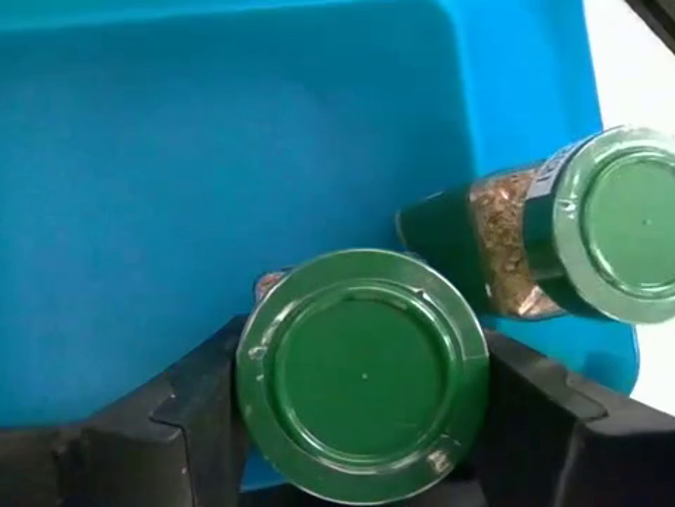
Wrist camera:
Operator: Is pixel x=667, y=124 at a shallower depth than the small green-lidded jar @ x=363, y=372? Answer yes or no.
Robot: No.
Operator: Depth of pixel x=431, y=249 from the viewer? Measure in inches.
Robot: Around 6.9 inches.
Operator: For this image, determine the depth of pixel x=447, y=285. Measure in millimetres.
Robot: Around 86 millimetres.
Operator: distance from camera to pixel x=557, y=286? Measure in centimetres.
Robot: Around 10.8 centimetres.
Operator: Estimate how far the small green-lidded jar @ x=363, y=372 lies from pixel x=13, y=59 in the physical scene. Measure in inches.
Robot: Around 8.0 inches.
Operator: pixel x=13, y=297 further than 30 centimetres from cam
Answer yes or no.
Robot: No.
